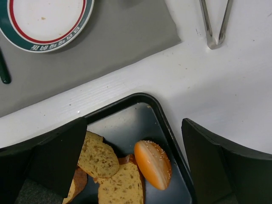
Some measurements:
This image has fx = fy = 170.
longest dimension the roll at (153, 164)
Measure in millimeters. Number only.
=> 80
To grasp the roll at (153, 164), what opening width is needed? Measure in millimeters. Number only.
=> 48
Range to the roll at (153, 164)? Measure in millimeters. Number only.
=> 249
